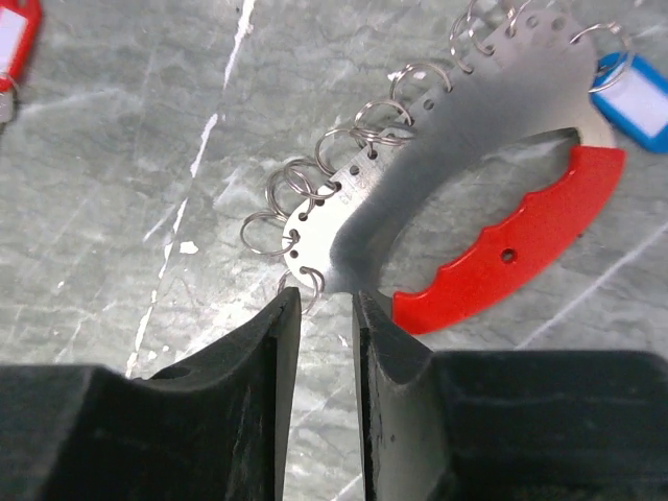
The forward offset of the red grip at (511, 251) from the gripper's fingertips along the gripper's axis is 2.7 cm.
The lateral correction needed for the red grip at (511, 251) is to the right.
